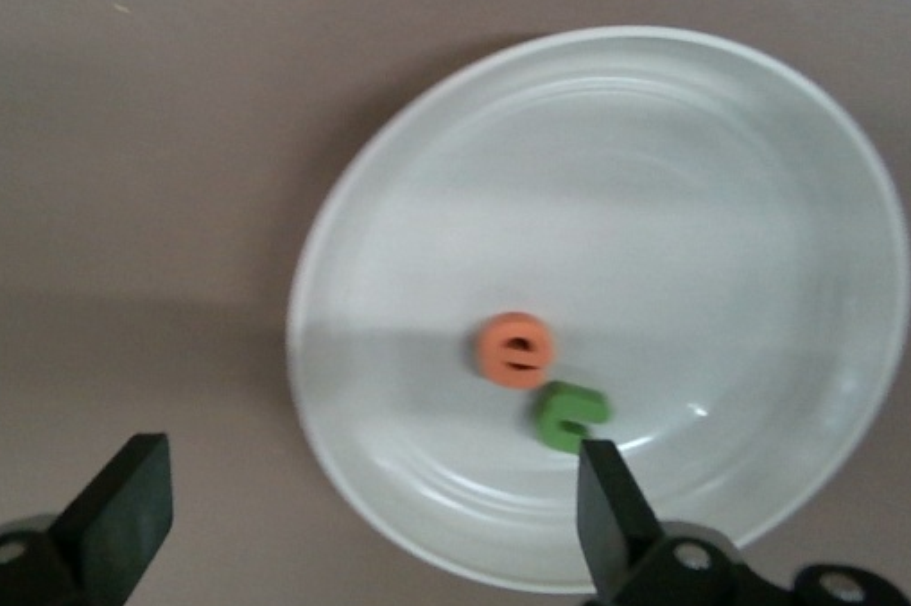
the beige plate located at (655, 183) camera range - 8.9 inches.
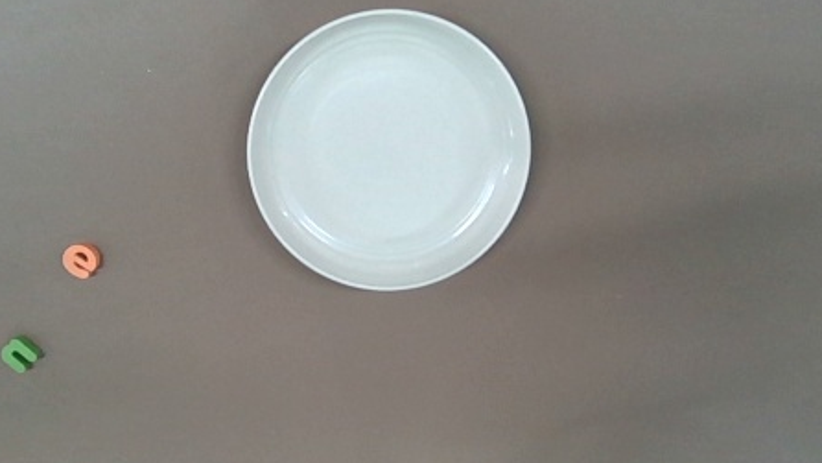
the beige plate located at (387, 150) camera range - 20.4 inches.
